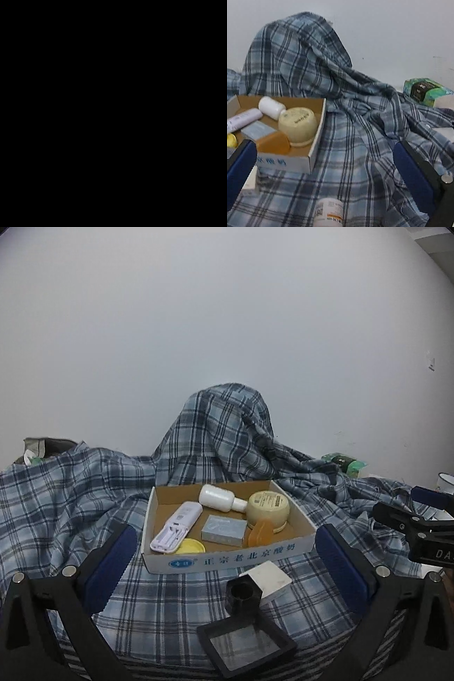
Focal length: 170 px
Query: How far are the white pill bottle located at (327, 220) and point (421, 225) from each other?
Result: Roughly 112 millimeters in a straight line.
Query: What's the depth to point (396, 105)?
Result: That's 319 millimeters.
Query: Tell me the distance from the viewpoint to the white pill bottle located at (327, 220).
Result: It's 160 millimeters away.
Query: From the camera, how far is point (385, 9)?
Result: About 438 millimeters.
